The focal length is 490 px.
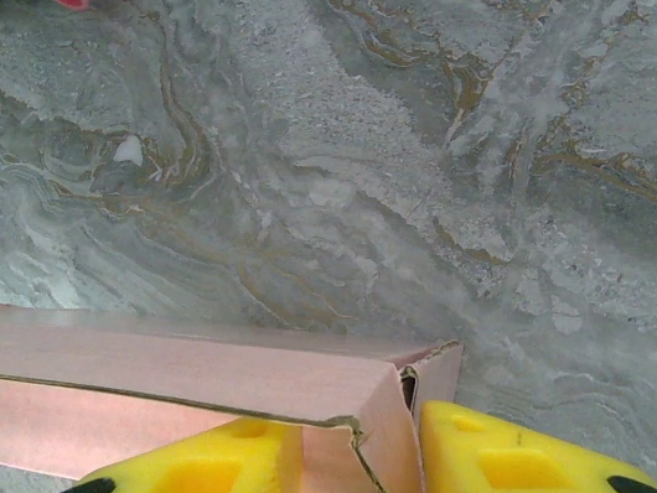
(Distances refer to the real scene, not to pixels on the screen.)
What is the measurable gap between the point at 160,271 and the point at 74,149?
108 millimetres

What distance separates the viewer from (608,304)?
19.8cm

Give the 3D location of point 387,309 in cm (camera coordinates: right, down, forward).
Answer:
(2.8, 3.0, 22.9)

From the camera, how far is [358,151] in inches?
9.79

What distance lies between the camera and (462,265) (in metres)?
0.221

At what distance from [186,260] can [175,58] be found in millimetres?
128

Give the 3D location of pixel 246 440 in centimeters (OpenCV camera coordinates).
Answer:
(-1.3, 3.1, 7.7)

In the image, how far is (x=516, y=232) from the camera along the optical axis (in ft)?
0.707

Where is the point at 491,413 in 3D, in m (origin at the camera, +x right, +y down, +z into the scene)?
(0.071, 0.072, 0.205)

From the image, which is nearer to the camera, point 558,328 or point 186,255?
point 558,328

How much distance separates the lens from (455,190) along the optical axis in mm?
228

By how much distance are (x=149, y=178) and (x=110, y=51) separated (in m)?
0.099

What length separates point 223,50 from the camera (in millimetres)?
290

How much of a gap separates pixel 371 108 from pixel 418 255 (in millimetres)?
82

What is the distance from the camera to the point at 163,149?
0.290 m

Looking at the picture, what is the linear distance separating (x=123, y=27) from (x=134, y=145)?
0.086 metres

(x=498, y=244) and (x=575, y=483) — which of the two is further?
(x=498, y=244)

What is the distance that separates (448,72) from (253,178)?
116mm

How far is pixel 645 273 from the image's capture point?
0.195 meters

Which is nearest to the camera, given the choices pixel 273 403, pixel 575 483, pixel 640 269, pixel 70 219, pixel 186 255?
pixel 575 483

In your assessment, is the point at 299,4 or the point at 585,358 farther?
the point at 299,4

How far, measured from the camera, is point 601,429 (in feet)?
0.624

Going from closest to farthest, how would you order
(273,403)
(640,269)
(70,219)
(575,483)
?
(575,483) < (273,403) < (640,269) < (70,219)
